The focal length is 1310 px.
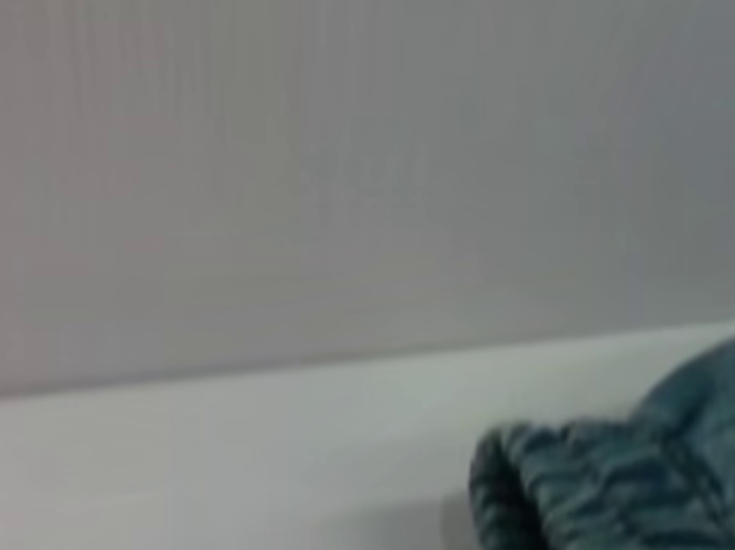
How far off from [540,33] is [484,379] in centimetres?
8.8

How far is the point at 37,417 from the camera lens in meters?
0.30

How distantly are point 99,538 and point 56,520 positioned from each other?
0.01 meters

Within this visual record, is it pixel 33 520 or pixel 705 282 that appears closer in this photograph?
pixel 33 520

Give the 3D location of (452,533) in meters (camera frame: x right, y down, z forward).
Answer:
(0.019, 0.057, 0.285)

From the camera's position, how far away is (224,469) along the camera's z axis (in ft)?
0.97

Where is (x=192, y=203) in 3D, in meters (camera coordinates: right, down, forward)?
(-0.040, -0.016, 0.304)

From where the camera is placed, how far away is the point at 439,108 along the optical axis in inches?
11.94

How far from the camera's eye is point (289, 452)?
0.988ft

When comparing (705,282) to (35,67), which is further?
(705,282)

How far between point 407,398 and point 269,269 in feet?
0.15

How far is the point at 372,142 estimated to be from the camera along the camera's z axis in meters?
0.30

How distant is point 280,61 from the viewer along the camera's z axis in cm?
28.6

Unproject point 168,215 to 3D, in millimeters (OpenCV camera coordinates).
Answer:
(-45, -13, 304)

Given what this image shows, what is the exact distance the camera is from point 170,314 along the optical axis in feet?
1.06

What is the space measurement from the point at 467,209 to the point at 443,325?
1.40 inches

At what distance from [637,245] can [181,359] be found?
4.82 inches

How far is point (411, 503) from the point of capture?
0.954ft

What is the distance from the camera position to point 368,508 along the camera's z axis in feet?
0.95

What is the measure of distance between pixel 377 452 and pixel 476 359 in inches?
1.89
